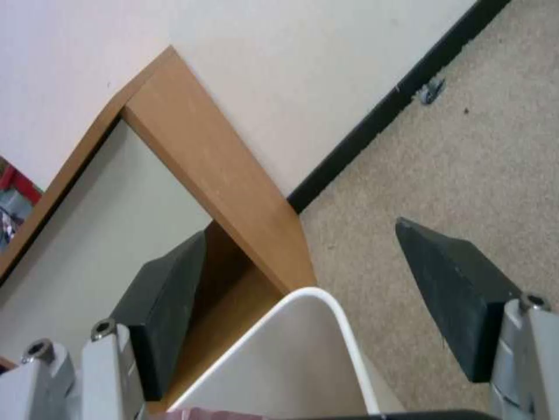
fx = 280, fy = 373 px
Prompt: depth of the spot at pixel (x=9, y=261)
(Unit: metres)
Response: 0.36 m.

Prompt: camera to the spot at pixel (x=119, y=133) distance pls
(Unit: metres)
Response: 0.34 m.

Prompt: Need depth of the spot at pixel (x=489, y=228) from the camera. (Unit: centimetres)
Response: 44 cm.

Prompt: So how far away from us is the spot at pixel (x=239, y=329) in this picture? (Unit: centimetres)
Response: 60 cm.

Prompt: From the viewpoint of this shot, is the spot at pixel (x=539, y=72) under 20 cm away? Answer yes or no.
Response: No.

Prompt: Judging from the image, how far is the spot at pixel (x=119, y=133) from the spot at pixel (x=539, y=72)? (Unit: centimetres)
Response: 70 cm.

